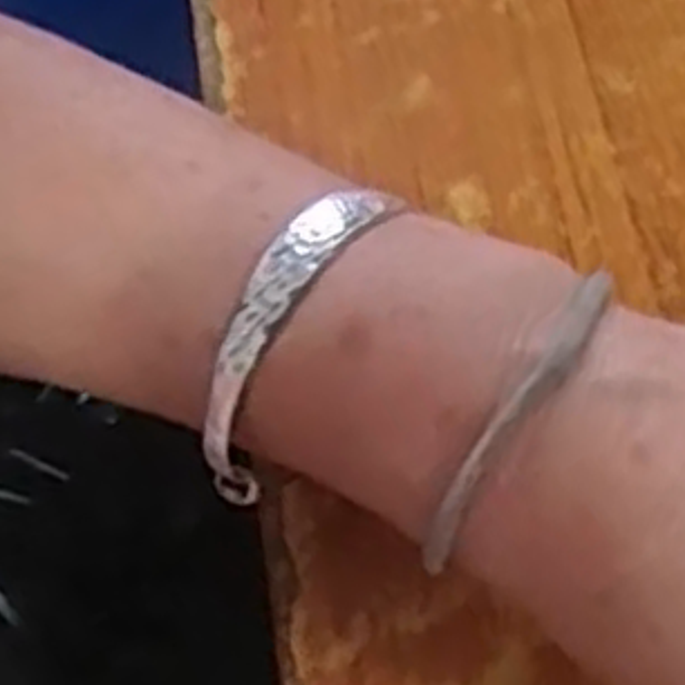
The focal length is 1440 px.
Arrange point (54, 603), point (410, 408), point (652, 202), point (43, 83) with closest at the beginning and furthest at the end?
point (410, 408) → point (43, 83) → point (652, 202) → point (54, 603)

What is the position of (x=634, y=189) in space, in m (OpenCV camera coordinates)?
(0.065, -0.034, 0.318)

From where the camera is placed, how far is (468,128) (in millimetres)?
328

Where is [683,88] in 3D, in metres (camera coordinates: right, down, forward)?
(0.079, -0.059, 0.328)

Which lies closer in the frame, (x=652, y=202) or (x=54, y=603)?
(x=652, y=202)

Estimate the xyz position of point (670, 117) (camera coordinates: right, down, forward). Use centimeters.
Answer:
(7.5, -5.2, 32.5)

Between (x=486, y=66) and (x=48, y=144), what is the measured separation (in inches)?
4.70

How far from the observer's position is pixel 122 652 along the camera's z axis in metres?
0.69

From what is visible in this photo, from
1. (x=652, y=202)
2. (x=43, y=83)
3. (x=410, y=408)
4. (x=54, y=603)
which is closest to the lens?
(x=410, y=408)

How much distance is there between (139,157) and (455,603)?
0.346ft

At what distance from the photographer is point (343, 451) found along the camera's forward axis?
23.6 centimetres

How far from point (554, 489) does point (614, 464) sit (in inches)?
0.40

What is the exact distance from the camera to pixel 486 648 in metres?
0.28

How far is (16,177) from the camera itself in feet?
0.85

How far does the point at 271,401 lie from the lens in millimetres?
240

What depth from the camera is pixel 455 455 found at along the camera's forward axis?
0.761ft

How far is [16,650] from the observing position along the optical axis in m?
0.69

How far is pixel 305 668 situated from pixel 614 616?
7.4cm

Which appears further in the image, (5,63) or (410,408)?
(5,63)

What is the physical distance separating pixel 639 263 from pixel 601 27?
62 millimetres

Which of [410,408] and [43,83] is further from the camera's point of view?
[43,83]

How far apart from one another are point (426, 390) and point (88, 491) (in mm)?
470

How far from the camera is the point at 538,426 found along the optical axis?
0.23 metres
